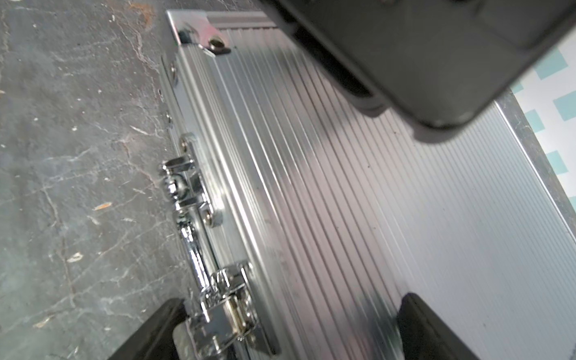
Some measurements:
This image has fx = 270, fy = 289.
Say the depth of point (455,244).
~130 mm
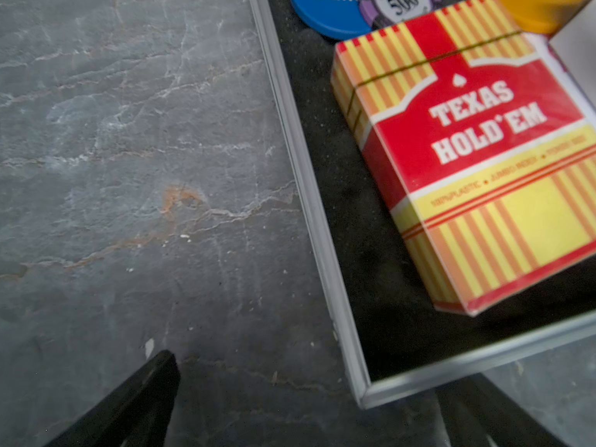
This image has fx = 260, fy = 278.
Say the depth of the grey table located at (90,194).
~121 mm
